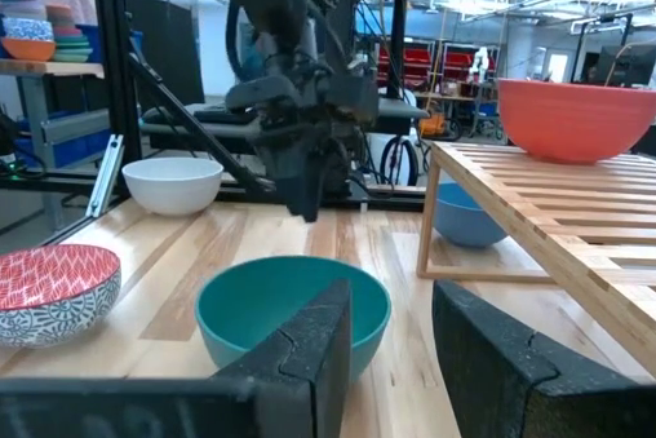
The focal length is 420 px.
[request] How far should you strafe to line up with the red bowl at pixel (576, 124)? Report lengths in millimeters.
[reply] Right 174 millimeters.
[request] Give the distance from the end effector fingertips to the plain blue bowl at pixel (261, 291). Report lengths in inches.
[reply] 11.2 inches.
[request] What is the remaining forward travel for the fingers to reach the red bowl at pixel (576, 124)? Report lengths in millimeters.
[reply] 262 millimeters.
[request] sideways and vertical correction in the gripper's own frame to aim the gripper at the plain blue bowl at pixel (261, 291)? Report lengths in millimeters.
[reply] Left 95 millimeters; down 131 millimeters.
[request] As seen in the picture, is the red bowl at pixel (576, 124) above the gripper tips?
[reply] Yes.
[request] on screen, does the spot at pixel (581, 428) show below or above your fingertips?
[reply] Below.
